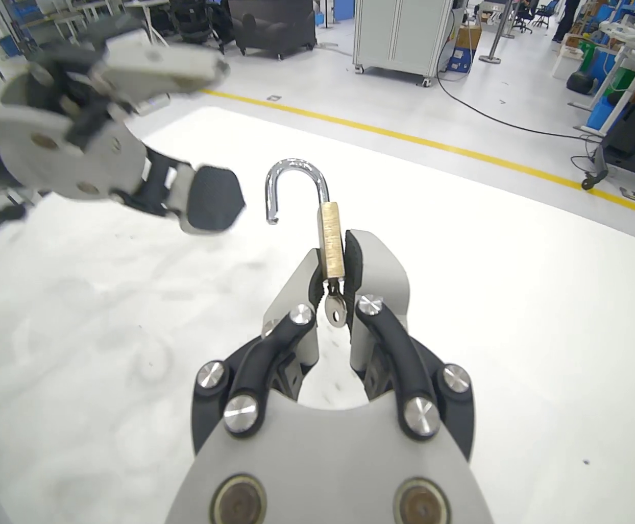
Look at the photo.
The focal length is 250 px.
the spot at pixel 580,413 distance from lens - 18.6 centimetres.
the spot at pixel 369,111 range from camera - 206.3 centimetres.
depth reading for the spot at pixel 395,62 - 248.7 centimetres.
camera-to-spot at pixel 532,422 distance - 18.7 centimetres.
